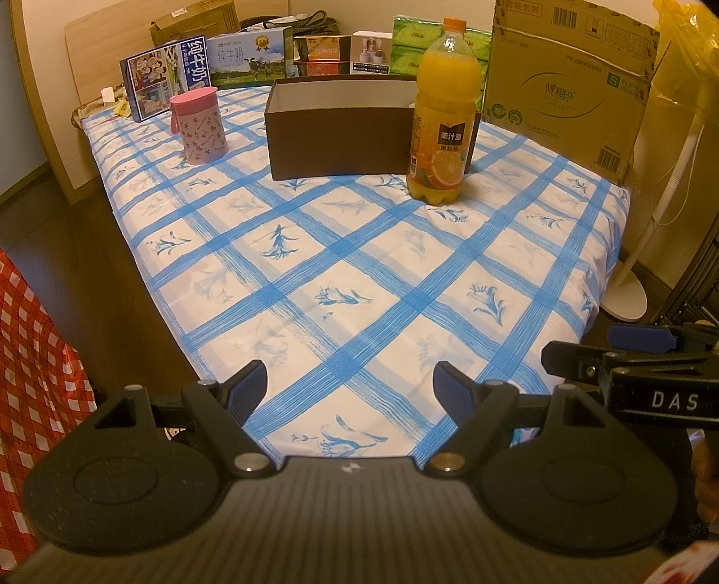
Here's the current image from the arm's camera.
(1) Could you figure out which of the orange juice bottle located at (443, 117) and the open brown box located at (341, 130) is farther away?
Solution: the open brown box
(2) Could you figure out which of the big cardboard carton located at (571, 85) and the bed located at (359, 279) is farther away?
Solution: the big cardboard carton
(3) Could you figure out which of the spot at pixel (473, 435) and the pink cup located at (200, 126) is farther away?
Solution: the pink cup located at (200, 126)
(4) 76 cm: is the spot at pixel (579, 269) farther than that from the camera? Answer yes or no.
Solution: no
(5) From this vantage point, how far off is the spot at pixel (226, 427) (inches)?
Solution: approx. 2.6 in
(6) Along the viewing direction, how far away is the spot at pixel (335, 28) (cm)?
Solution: approx. 142.8 cm
